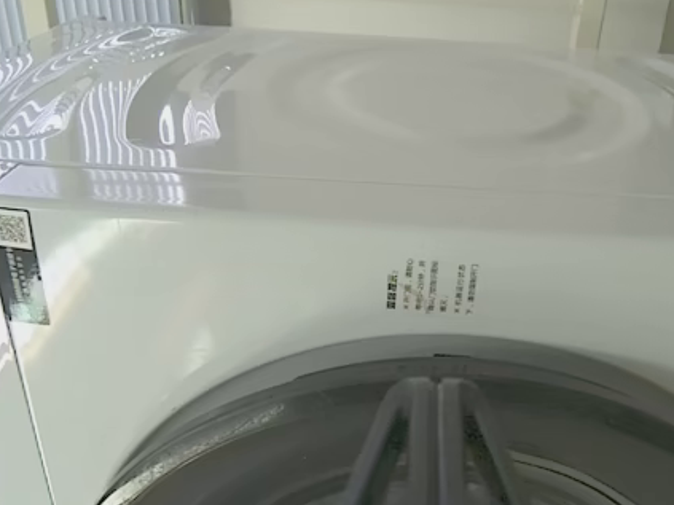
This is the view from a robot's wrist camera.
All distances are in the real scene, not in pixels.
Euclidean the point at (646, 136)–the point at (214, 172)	10.6 inches
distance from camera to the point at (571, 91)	22.5 inches
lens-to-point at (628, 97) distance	21.9 inches
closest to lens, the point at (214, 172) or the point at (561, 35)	The point at (214, 172)
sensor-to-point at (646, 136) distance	18.9 inches
